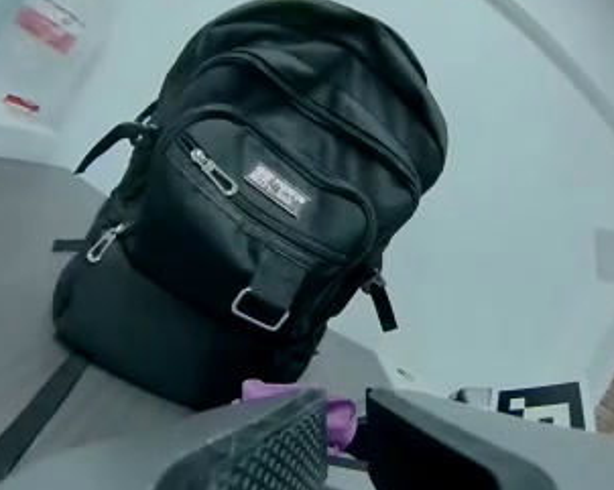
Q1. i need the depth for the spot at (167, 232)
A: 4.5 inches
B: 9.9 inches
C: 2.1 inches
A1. B

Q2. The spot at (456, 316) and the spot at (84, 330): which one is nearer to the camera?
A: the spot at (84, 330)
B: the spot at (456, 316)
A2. A

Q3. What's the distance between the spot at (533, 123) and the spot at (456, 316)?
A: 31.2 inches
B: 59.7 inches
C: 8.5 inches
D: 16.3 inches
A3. A

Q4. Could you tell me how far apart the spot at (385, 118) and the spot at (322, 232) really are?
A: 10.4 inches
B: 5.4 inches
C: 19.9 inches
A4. B

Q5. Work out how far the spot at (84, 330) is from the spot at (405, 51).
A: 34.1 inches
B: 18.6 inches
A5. B

